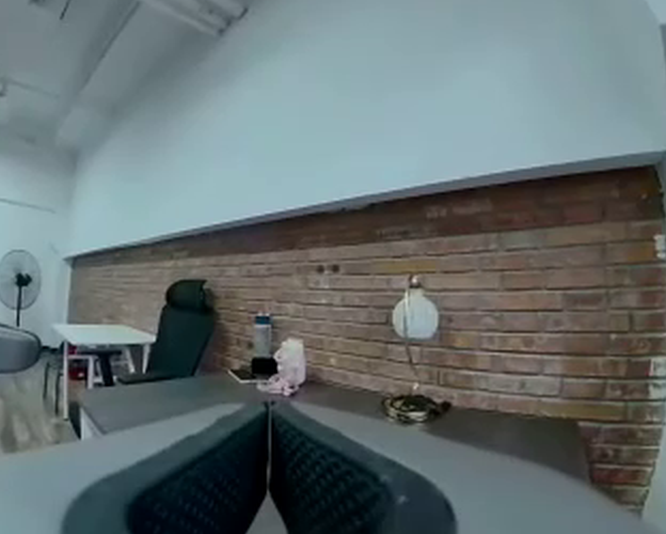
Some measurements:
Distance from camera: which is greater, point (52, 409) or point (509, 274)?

point (52, 409)

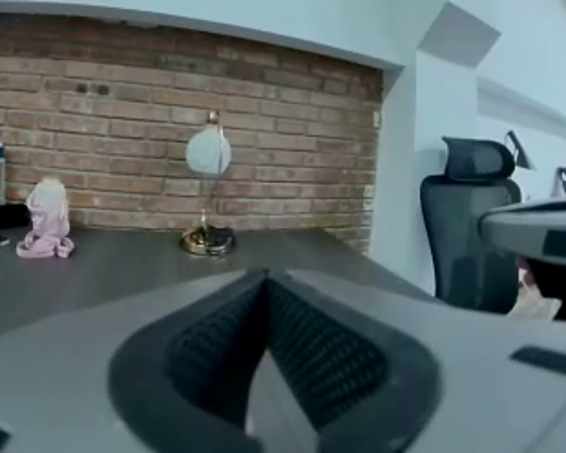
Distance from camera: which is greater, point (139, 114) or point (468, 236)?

point (468, 236)

